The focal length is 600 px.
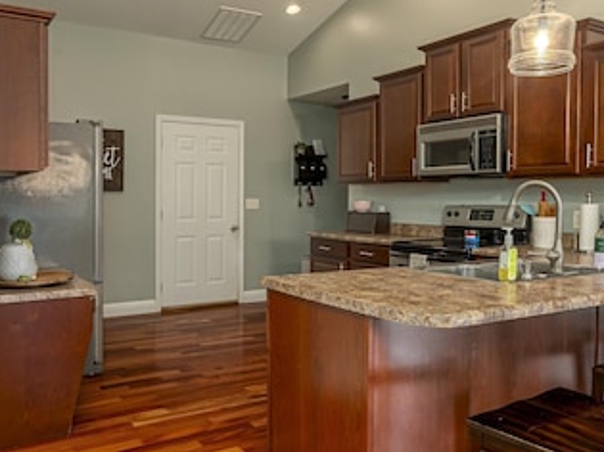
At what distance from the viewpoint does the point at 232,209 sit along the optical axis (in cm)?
642

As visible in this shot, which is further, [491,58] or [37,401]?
[491,58]

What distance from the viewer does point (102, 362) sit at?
13.0 feet

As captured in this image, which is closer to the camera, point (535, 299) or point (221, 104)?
point (535, 299)

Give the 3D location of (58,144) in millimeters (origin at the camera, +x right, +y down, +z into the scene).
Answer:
(-1560, -518, 3828)

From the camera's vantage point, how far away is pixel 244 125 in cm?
642

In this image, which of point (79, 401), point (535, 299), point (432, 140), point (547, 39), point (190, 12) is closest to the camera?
point (535, 299)

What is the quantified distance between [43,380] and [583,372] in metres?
2.34

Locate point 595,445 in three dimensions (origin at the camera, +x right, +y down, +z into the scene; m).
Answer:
(0.71, 0.53, 1.45)

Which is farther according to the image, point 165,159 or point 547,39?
point 165,159

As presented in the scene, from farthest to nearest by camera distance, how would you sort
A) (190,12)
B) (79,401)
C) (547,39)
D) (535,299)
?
(190,12) → (79,401) → (547,39) → (535,299)

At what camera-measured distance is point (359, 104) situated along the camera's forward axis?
519cm

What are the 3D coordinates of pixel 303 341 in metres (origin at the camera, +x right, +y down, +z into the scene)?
(0.01, 0.39, 2.00)

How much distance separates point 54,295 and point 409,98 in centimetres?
297

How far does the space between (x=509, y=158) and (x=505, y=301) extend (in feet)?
7.76

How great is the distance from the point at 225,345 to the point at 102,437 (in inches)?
72.6

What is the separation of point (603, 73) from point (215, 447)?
9.18 feet

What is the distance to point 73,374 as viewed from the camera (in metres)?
2.86

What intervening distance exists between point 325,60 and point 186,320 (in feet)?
9.49

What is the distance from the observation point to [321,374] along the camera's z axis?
6.28 feet

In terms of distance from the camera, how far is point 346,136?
5.40 meters

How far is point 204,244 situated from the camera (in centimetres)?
624

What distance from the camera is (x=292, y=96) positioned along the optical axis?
658cm
